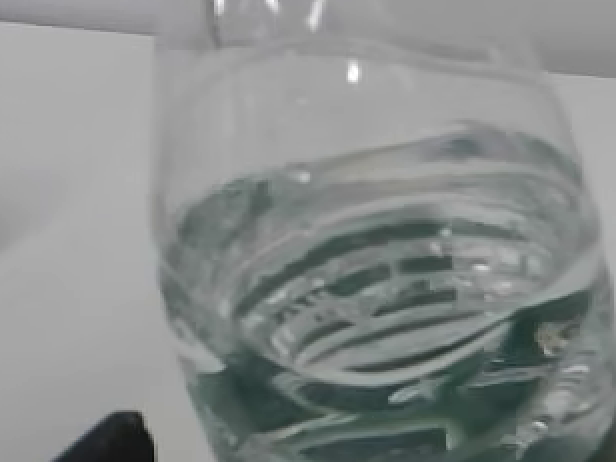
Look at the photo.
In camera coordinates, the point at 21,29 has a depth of 64.1 cm.
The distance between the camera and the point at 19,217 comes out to 41.7 cm.
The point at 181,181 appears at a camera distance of 41.2 cm.
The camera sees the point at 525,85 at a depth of 41.6 cm.
